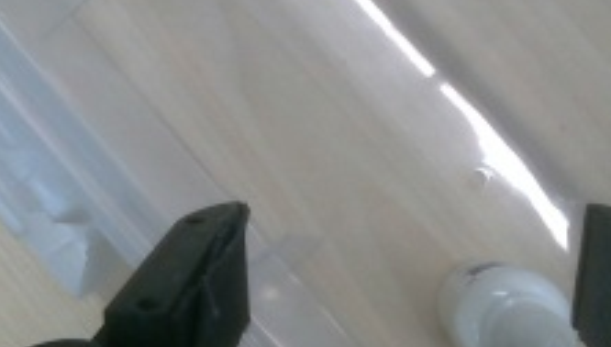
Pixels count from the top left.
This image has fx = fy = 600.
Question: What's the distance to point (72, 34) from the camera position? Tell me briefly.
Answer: Close to 22.4 cm.

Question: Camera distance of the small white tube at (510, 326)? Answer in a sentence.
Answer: That's 13.8 cm.

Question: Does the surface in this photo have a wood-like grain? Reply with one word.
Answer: Yes

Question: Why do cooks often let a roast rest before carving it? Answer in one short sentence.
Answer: Resting helps the meat hold on to its juices when it is cut.

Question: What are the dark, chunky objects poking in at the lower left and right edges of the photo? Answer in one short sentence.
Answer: They are the fingers of a gripper.

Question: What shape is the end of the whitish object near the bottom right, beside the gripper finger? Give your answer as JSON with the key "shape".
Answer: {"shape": "round"}

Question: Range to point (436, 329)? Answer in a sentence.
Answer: I'd say 20.2 cm.

